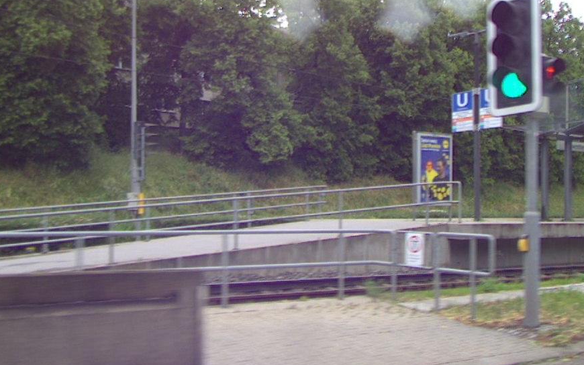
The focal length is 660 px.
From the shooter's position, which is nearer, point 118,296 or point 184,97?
point 118,296

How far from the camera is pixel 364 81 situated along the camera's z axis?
4556 cm

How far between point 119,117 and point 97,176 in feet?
40.3

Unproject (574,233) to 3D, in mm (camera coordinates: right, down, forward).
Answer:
(7142, 1248, 17292)

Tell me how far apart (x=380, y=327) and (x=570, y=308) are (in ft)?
8.49

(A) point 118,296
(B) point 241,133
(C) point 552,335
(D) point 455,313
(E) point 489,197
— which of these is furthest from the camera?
(E) point 489,197

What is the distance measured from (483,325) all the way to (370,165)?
37877 millimetres

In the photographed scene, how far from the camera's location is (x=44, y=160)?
30337mm

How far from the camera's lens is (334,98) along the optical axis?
42342 millimetres

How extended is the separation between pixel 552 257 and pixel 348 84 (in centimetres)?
2605

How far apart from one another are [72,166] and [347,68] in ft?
63.2

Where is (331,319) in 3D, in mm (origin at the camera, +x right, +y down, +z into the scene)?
(426, 1472, 7372)

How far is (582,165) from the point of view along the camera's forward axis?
60732 mm

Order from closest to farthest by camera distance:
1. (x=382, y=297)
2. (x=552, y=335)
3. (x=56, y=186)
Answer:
(x=552, y=335)
(x=382, y=297)
(x=56, y=186)

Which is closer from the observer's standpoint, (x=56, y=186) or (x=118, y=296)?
(x=118, y=296)

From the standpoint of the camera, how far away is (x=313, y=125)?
1623 inches

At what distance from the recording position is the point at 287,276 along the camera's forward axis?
11591 millimetres

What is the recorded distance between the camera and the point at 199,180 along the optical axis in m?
34.2

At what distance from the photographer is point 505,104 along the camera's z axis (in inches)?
300

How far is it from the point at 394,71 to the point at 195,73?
1394 cm

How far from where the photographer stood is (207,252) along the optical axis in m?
11.8

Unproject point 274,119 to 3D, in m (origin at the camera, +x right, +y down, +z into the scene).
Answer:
(-0.98, -3.33, 36.45)

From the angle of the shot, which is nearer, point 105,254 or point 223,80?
point 105,254
